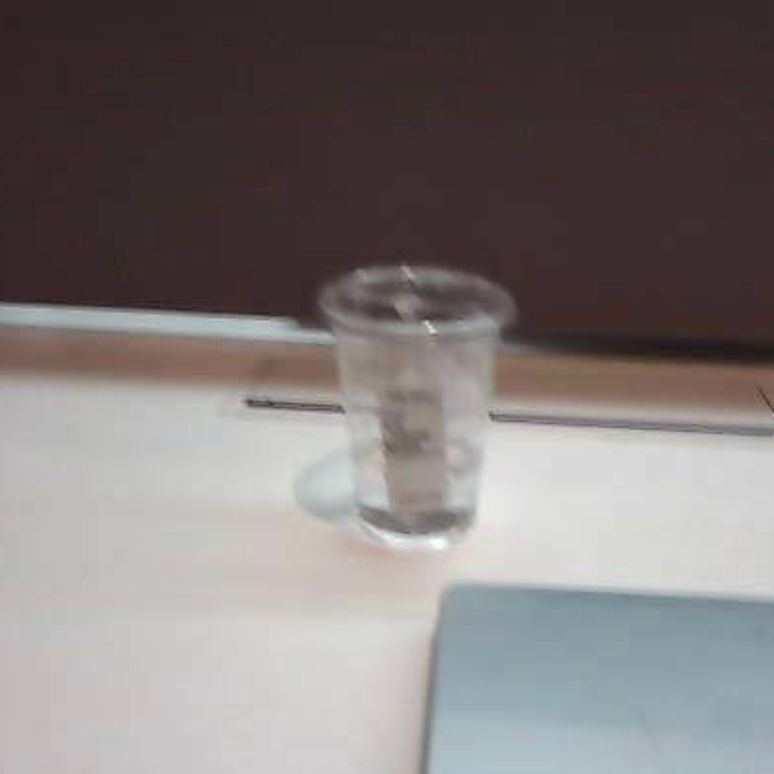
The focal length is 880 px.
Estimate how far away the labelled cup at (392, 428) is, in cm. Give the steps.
Actual size ~ 14.0 cm
Edges: (373, 532), (423, 267)
Size in pixels = sqrt((423 - 373)**2 + (532 - 267)**2) = 270 px
Distance from the camera = focal length * actual size / size in pixels = 880 * 14.0 / 270 = 45.6 cm
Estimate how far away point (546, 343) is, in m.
0.727
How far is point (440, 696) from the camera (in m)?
0.331
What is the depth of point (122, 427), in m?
0.586
